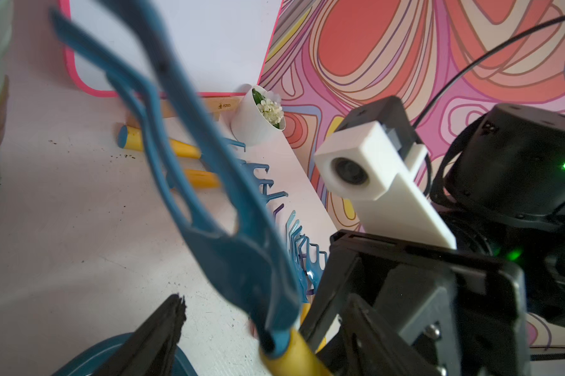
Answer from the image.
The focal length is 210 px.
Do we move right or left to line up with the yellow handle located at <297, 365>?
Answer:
Right.
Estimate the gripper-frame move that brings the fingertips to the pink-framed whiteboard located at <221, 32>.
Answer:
Left 0.05m, up 0.13m and forward 0.28m.
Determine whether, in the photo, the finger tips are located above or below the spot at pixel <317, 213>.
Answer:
Below.
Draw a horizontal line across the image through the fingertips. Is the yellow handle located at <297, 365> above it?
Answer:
No.
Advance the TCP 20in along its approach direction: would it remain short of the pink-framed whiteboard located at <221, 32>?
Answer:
No.
